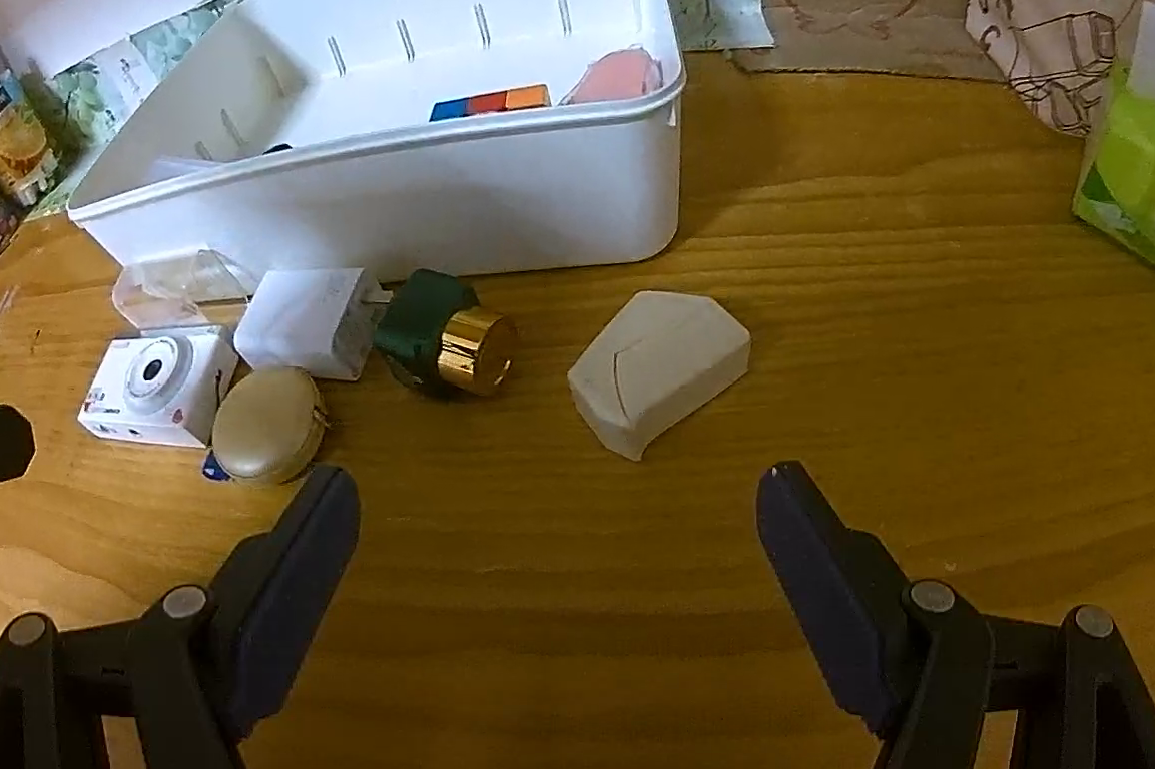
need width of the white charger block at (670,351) 4.2 cm
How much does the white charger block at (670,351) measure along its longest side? 6.1 cm
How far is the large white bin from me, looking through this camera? 43.0 cm
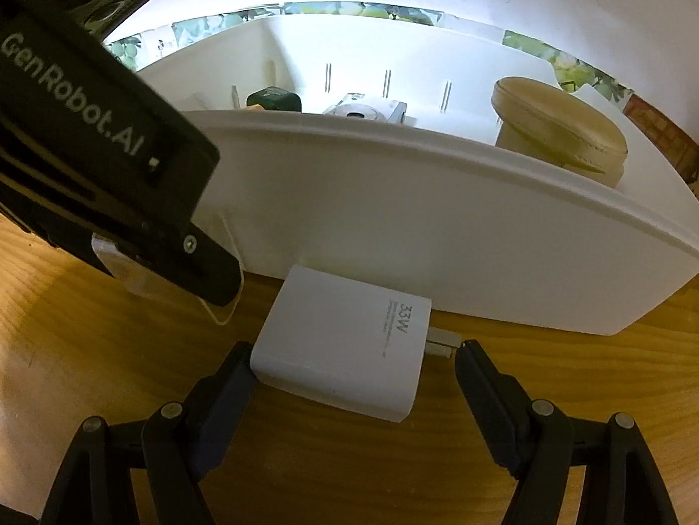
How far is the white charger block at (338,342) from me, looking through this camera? 9.9 cm
